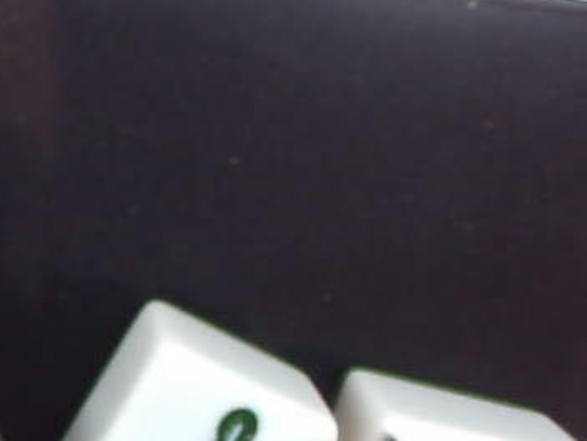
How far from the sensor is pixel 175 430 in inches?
4.43

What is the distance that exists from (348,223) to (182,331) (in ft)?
0.12

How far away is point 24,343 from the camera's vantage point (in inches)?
4.88

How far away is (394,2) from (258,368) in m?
0.07

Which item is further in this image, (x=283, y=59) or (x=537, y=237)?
(x=537, y=237)

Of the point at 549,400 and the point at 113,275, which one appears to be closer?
the point at 113,275

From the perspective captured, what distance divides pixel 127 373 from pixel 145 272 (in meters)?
0.02

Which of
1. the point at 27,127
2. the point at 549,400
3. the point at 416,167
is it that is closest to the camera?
the point at 27,127

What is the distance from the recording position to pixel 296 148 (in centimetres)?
12.9

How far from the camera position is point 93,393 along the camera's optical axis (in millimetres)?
120

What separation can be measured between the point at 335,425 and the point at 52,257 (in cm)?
5.2

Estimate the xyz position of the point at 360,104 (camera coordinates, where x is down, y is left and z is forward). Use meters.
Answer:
(-0.020, -0.012, 0.131)

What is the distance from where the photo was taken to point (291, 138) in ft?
0.42

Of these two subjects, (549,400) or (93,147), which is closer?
(93,147)

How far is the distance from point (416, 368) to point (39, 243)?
7.4cm

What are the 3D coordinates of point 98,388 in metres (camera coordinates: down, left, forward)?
(0.026, 0.031, 0.120)

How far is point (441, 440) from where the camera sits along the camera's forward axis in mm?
126

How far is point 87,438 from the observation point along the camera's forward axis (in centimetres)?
11.6

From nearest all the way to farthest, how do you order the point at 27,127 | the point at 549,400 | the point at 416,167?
1. the point at 27,127
2. the point at 416,167
3. the point at 549,400

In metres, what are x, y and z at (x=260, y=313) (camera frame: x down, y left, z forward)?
(0.016, 0.006, 0.135)

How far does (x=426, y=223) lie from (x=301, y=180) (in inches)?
1.01

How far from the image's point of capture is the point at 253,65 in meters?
0.12

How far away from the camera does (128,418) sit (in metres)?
0.11
